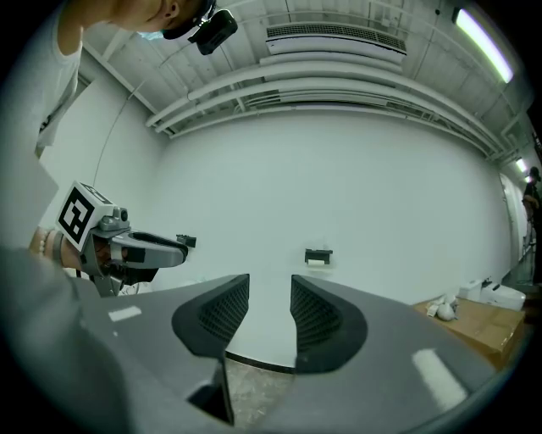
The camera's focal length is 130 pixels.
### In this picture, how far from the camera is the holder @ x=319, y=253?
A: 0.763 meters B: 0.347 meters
A

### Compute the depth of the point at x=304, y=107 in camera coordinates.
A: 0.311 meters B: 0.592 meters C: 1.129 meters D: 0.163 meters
C

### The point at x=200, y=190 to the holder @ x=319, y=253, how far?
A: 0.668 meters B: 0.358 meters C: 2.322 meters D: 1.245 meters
D

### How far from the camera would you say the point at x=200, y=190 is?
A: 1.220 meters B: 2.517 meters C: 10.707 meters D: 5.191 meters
A

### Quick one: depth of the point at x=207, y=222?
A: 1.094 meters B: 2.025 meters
A

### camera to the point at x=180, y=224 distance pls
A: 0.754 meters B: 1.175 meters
B

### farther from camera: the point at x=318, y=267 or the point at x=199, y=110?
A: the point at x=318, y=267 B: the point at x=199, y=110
B

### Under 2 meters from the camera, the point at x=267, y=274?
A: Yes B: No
A

